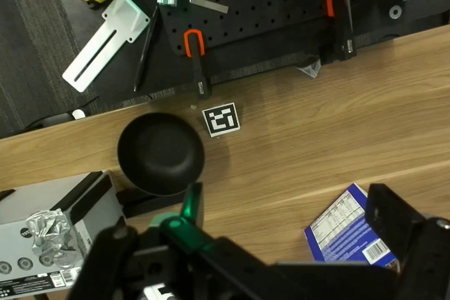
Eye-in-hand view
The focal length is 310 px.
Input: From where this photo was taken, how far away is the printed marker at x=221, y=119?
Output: ~63.0 cm
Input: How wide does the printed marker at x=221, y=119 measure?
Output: ~6.7 cm
